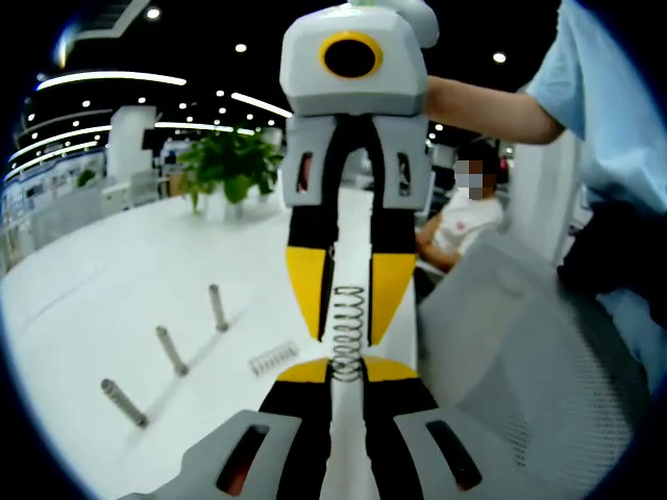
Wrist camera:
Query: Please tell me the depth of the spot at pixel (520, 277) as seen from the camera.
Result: 17.3 centimetres from the camera.
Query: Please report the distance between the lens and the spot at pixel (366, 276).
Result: 39.5 centimetres from the camera.
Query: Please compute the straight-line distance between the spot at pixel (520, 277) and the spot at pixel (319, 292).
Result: It comes to 20.8 centimetres.
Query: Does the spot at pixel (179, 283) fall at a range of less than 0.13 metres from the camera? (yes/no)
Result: no
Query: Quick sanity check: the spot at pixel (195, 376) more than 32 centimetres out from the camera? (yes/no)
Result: no
